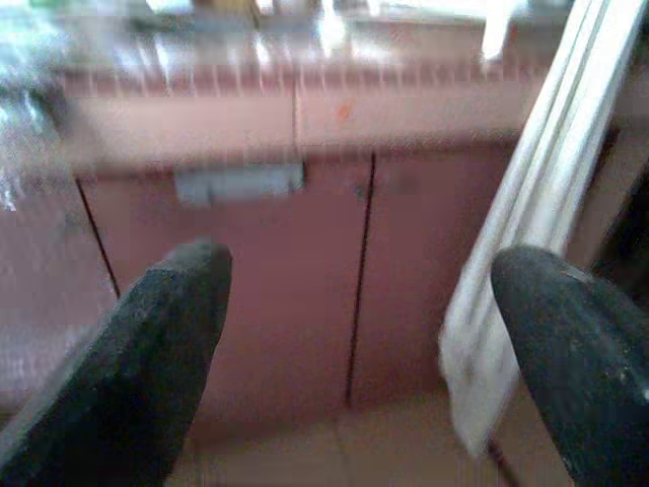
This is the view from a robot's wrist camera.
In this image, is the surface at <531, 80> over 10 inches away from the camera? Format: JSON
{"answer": true}
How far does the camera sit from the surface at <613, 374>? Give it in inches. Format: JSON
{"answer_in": 2.4}
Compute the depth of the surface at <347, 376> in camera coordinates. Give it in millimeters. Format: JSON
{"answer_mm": 782}
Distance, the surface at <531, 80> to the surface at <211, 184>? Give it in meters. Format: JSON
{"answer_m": 0.367}
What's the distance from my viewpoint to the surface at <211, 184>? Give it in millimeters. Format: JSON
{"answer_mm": 451}
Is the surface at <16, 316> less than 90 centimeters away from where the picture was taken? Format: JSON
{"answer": true}
